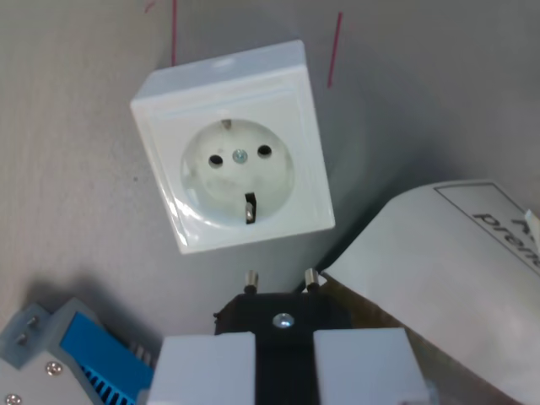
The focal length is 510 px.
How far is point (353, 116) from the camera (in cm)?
22.1
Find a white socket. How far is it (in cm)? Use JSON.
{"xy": [228, 122], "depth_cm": 17.3}
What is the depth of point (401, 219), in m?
0.226
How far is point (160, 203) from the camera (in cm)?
23.9
